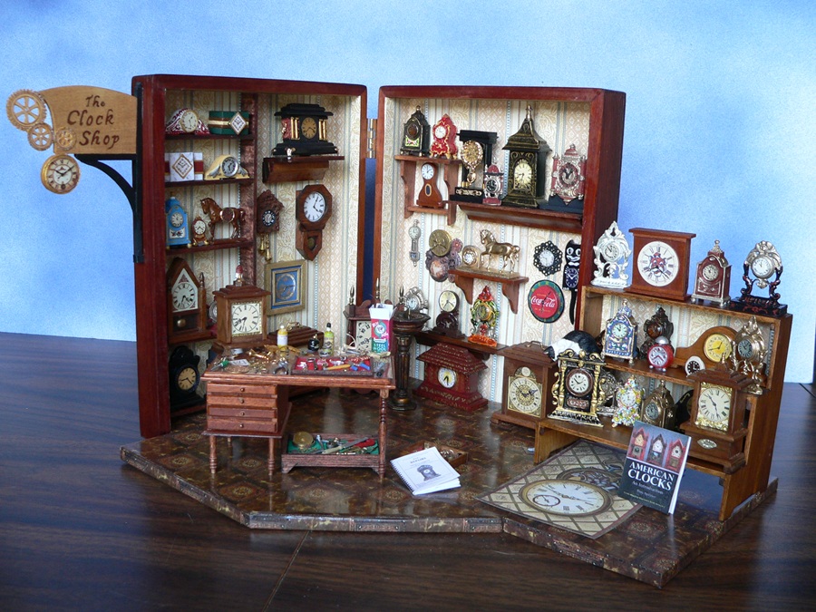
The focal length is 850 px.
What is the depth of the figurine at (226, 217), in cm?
61.6
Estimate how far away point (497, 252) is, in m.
0.645
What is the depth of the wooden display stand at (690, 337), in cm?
49.4
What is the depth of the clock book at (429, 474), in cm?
54.2
